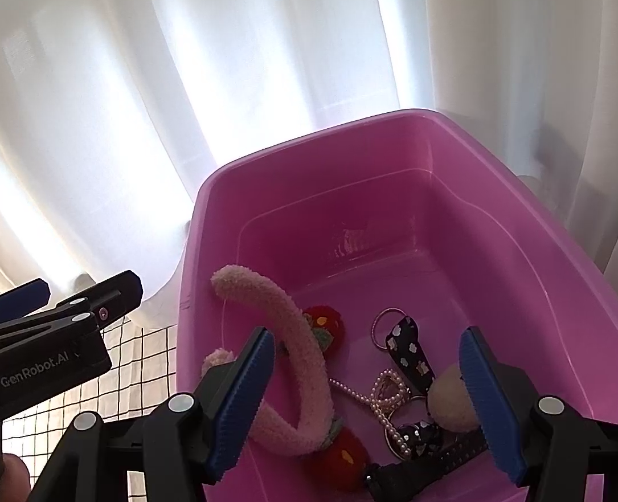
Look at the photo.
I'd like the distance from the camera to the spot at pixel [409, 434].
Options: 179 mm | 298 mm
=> 298 mm
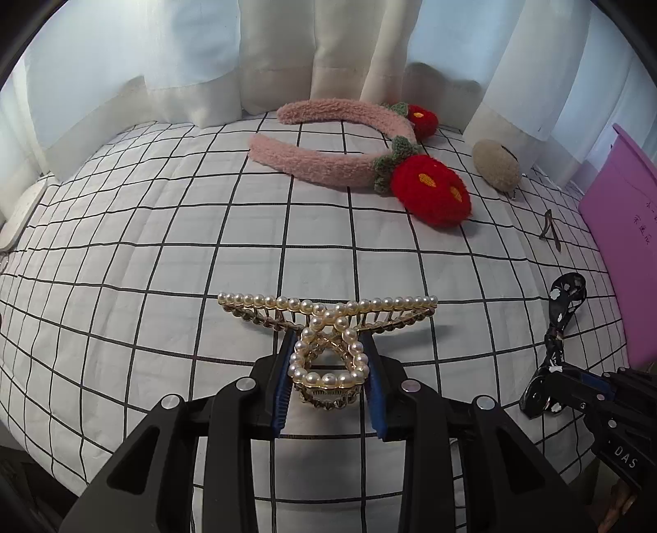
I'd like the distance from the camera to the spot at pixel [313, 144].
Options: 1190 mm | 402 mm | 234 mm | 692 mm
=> 234 mm
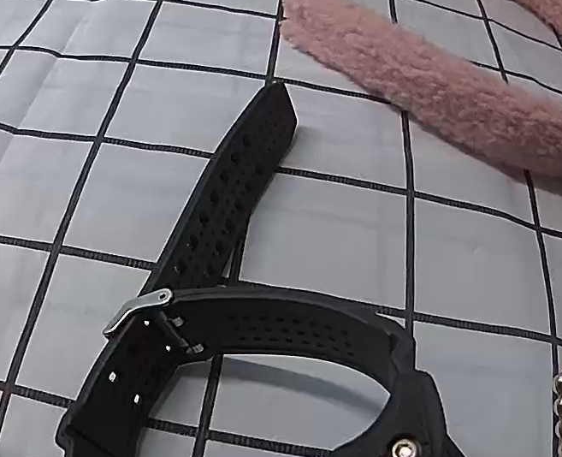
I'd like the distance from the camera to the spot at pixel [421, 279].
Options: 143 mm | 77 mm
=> 143 mm
